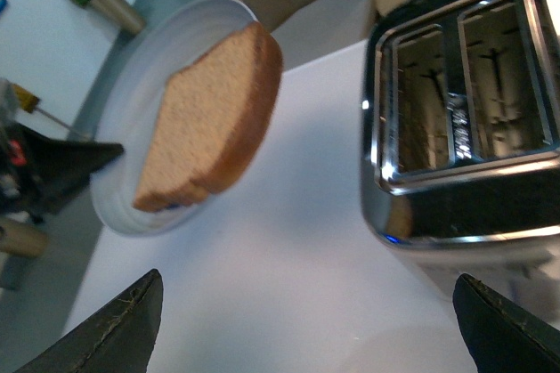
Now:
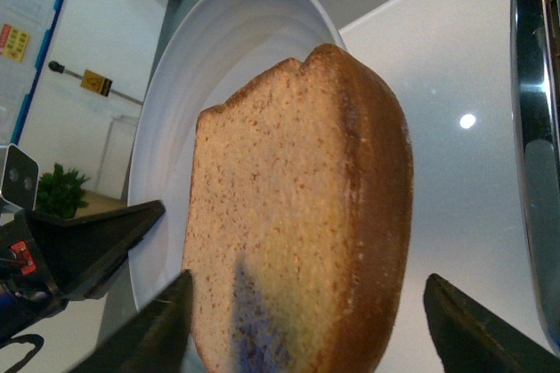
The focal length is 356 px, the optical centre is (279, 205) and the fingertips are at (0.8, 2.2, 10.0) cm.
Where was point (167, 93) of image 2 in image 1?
[135, 81]
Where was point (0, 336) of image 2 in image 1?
out of view
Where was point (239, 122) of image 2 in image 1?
[202, 67]
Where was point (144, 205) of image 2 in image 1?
[109, 145]
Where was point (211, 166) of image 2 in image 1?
[176, 99]
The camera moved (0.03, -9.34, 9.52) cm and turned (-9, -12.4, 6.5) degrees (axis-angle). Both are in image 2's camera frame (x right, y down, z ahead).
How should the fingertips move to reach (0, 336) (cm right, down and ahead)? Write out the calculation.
In image 1: out of view, so can't triangulate
Depth by eye ≈ 21.2 cm
Right of the camera ≈ -16.8 cm
Down from the camera ≈ 7.9 cm
Offset = (right, down, depth) - fingertips = (-16.8, 7.9, 21.2) - (0.8, 2.2, 10.0) = (-17.6, 5.7, 11.2) cm
Is that point where the fingertips would close? no
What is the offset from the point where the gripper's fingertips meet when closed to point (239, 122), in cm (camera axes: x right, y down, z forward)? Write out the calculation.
In image 1: (202, 67)
Lens distortion: small
Without the rotation = (202, 67) rotated by (9, 12.4, -6.5) degrees = (258, 9)
Shift in y = 9 - 122 = -113 px
Pixels from centre = 9 - 205 = -196 px
Depth = (focal length × move down - pixels from centre × move ahead) / shift = (356 × (-9.34) - (-196) × 9.52) / (-113) = (-3325.04 - (-1865.92)) / (-113) = -1459.12 / (-113) = 12.9 cm
Right of the camera = (x - centre x) × depth / focal length = (239 - 279) × 12.9 / 356 = -1.4 cm
Down from the camera = (y - centre y) × depth / focal length = (122 - 205) × 12.9 / 356 = -3.0 cm
Offset = (right, down, depth) - fingertips = (-1.4, -3.0, 12.9) - (0.8, 2.2, 10.0) = (-2.2, -5.2, 2.9) cm
Is that point where the fingertips would close? no
